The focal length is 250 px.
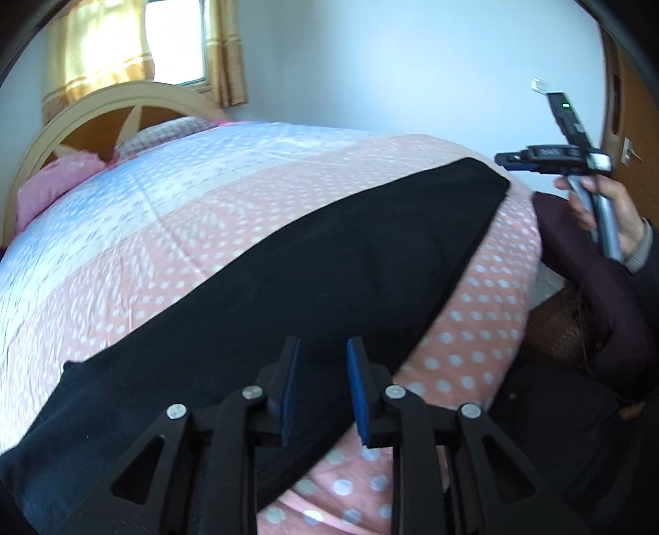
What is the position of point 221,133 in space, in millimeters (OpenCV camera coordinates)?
(-453, -665, 935)

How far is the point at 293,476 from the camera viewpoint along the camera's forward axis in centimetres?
10.0

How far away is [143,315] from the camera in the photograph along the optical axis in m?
0.19

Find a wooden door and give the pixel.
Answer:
(630, 136)

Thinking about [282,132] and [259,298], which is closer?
[259,298]

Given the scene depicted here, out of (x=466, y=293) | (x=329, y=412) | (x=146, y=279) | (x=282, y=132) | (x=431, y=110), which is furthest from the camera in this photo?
(x=431, y=110)

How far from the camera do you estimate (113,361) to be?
0.431 feet

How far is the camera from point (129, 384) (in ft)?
0.40

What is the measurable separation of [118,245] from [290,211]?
260 mm

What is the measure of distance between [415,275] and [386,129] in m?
1.71

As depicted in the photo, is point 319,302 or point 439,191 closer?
point 319,302

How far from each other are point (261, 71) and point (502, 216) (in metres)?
2.24

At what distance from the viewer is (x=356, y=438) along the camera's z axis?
12.0 centimetres

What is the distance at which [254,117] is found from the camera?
178.0cm

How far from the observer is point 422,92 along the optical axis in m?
1.14

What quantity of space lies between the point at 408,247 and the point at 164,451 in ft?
0.74

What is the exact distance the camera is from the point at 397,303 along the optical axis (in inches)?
6.96

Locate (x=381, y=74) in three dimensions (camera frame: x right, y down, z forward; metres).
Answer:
(0.399, -1.385, 1.231)
